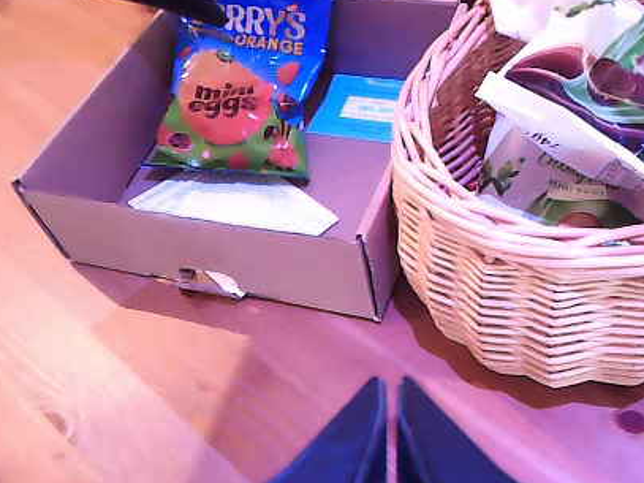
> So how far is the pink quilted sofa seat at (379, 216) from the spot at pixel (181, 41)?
No pink quilted sofa seat in view
> In this picture, how far from the camera is the spot at pixel (369, 76)?
Approximately 50.7 centimetres
> Quick check: how far is the spot at pixel (372, 301) from the spot at pixel (437, 48)?
Approximately 12.7 centimetres
